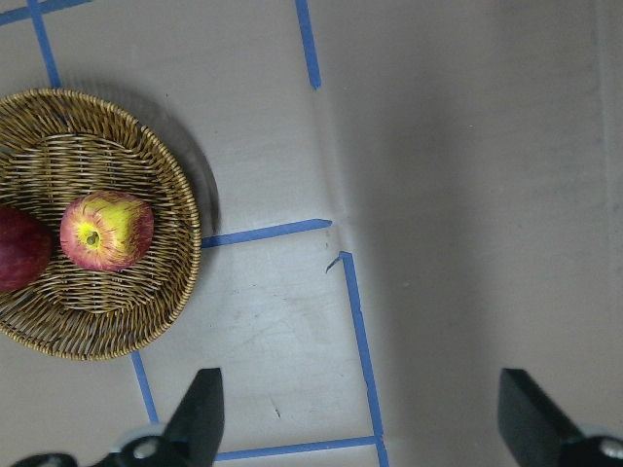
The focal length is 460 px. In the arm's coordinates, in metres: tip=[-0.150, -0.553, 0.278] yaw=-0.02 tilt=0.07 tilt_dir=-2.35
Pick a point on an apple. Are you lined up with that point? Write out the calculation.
Apple: at (107, 226)
Going straight down, the gripper lands at: (352, 200)
Offset right in the picture ~ -0.196 m
Offset up in the picture ~ -0.007 m
Picture right, in the arm's axes = (cos(yaw), sin(yaw)) = (cos(-0.02), sin(-0.02)) = (1.000, -0.020)
Picture up, in the arm's axes = (-sin(yaw), cos(yaw)) = (0.020, 1.000)
Move = offset right * picture right + offset up * picture up = -0.196 * (1.000, -0.020) + (-0.007) * (0.020, 1.000) = (-0.196, -0.003) m
Target = tip + move = (-0.150, -0.553) + (-0.196, -0.003) = (-0.346, -0.556) m
Length of the move = sqrt((-0.196)**2 + (-0.003)**2) = 0.196 m
Lined up (within 0.02 m)? 0.196 >= 0.02, so no
